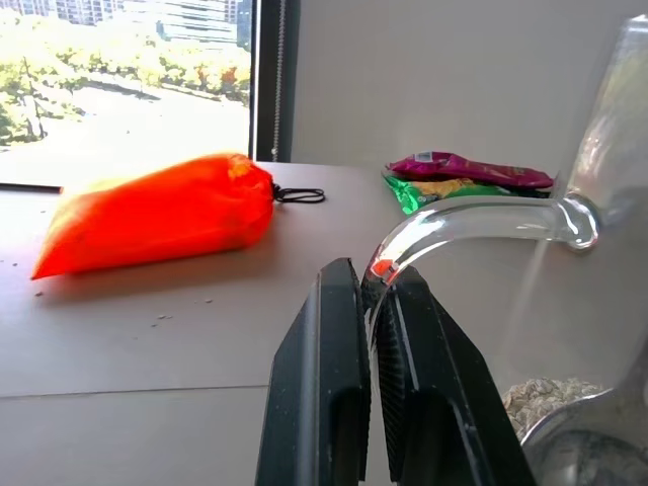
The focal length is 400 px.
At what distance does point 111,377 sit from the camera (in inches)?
7.17

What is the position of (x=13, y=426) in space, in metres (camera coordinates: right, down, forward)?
(-0.123, 0.072, 0.153)

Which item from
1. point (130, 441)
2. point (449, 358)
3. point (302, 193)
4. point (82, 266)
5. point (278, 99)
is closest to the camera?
point (449, 358)

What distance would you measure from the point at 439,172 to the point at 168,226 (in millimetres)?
323

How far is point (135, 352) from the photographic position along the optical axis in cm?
19.8

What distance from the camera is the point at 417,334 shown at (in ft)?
0.22

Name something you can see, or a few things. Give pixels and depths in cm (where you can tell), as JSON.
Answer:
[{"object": "orange bag", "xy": [153, 213], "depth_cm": 26.8}, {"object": "mug", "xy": [567, 217]}]

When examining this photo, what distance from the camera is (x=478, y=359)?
0.217 feet

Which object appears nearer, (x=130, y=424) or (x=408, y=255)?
(x=408, y=255)

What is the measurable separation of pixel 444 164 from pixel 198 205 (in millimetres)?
317

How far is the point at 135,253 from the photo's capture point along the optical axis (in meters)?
0.26

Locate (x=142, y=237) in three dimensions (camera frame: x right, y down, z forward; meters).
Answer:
(-0.122, -0.005, 0.262)

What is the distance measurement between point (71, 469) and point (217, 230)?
0.17 m

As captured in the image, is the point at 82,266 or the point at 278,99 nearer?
the point at 82,266

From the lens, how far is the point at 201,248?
0.929 feet

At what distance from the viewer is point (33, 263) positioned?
0.831 feet

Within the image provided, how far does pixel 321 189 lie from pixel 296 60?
30.6 centimetres

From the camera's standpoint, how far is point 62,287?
23.6 cm
